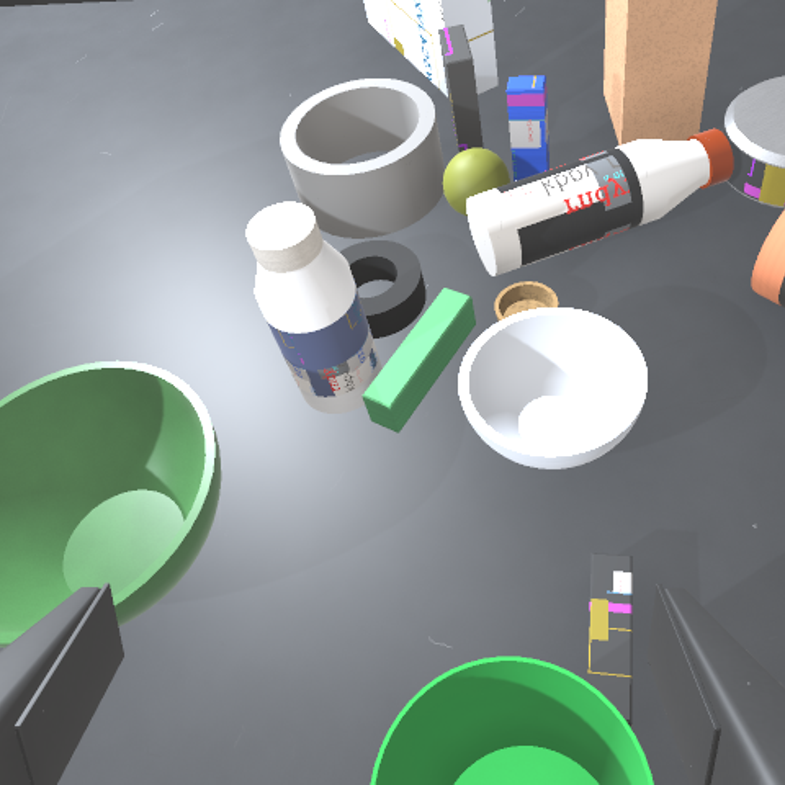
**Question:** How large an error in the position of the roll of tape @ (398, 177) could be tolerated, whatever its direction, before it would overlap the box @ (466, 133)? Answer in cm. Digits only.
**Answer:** 1.2

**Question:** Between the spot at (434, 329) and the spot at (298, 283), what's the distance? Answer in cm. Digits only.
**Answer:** 8.5

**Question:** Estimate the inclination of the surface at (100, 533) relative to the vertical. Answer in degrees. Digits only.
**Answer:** 90

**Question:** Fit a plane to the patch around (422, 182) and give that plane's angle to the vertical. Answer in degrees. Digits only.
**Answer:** 0

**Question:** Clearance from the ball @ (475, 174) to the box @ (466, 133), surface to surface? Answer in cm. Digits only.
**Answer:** 3.2

